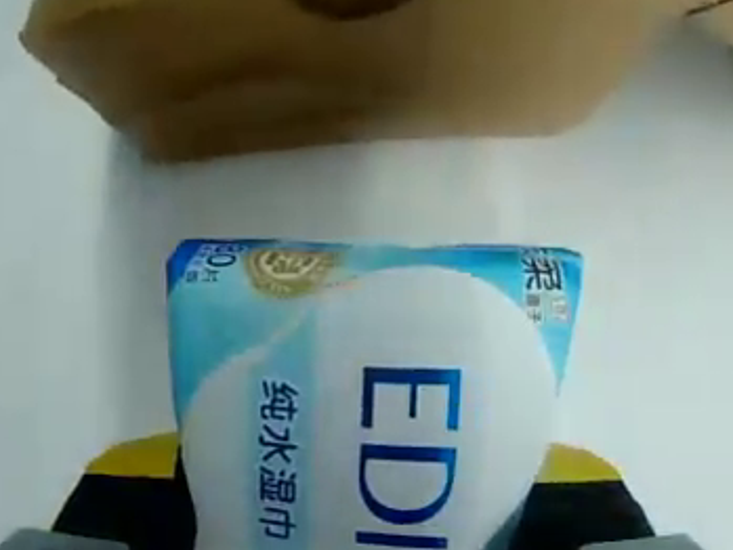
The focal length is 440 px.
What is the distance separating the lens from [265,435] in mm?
76

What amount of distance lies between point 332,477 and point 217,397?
2.7 centimetres

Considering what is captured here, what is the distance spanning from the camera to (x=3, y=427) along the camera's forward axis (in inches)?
5.92

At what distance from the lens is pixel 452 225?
0.510 ft

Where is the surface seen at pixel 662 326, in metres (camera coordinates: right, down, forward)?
(0.121, 0.023, 0.151)

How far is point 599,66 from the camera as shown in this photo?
97 mm

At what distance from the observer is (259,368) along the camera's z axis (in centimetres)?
7.9

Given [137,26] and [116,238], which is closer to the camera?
[137,26]

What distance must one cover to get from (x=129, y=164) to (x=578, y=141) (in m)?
0.184

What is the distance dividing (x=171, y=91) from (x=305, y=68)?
1.43 inches

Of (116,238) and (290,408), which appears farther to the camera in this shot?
(116,238)

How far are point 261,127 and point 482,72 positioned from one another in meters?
0.070

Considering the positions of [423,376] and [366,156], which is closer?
[423,376]

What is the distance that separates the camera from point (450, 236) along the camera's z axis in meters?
0.155

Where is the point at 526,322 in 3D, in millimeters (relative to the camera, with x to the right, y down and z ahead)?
(29, 9, 78)

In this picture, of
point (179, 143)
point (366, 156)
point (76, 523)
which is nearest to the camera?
point (76, 523)

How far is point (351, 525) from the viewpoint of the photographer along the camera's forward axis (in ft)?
0.229

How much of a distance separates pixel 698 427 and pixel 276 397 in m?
0.184

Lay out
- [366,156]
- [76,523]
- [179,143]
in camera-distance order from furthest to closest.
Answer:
[366,156], [179,143], [76,523]

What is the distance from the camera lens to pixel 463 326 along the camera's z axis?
74mm

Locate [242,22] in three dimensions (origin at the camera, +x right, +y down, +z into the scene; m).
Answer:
(-0.024, -0.051, 0.076)

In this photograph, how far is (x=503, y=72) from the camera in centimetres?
10.4

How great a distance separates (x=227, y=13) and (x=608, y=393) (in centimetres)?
17.3
